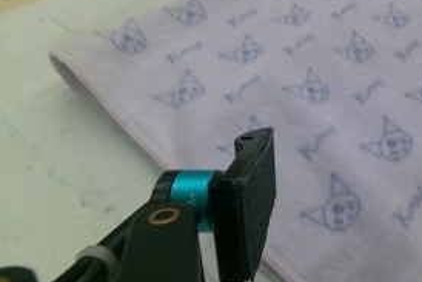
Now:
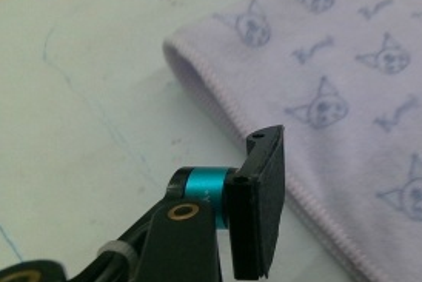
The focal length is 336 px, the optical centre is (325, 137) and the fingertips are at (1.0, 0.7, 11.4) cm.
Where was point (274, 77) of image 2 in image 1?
[146, 74]
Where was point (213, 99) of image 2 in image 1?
[90, 93]
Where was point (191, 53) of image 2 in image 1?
[69, 59]
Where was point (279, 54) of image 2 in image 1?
[153, 58]
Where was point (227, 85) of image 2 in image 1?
[99, 81]
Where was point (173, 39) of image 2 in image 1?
[54, 50]
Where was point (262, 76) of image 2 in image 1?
[134, 74]
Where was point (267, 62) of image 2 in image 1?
[140, 64]
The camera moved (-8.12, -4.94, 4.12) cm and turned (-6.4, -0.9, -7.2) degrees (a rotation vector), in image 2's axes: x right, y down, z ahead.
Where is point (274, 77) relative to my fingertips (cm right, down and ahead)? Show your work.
In image 1: (146, 74)
Lens distortion: small
With the camera's turn undone = (146, 74) rotated by (6.4, 0.9, 7.2) degrees = (159, 12)
Shift in x = 159 - 274 = -115 px
Pixels from centre = 159 - 325 = -166 px
Depth = (focal length * move right - pixels from centre * move ahead) / shift = (336 * (-8.12) - (-166) * 4.12) / (-115) = (-2728.32 - (-683.92)) / (-115) = -2044.4 / (-115) = 17.8 cm
Right of the camera = (x - centre x) * depth / focal length = (274 - 325) * 17.8 / 336 = -2.7 cm
Down from the camera = (y - centre y) * depth / focal length = (77 - 137) * 17.8 / 336 = -3.2 cm
Offset = (right, down, depth) - fingertips = (-2.7, -3.2, 17.8) - (1.0, 0.7, 11.4) = (-3.7, -3.9, 6.4) cm
Would closing now pinch that exact spot? no
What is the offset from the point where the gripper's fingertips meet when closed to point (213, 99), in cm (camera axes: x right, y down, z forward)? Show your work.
In image 1: (90, 93)
Lens distortion: small
With the camera's turn undone = (90, 93) rotated by (6.4, 0.9, 7.2) degrees = (102, 25)
Shift in x = 102 - 213 = -111 px
Pixels from centre = 102 - 325 = -223 px
Depth = (focal length * move right - pixels from centre * move ahead) / shift = (336 * (-8.12) - (-223) * 4.12) / (-111) = (-2728.32 - (-918.76)) / (-111) = -1809.56 / (-111) = 16.3 cm
Right of the camera = (x - centre x) * depth / focal length = (213 - 325) * 16.3 / 336 = -5.4 cm
Down from the camera = (y - centre y) * depth / focal length = (99 - 137) * 16.3 / 336 = -1.8 cm
Offset = (right, down, depth) - fingertips = (-5.4, -1.8, 16.3) - (1.0, 0.7, 11.4) = (-6.4, -2.5, 4.9) cm
Would closing now pinch that exact spot? no
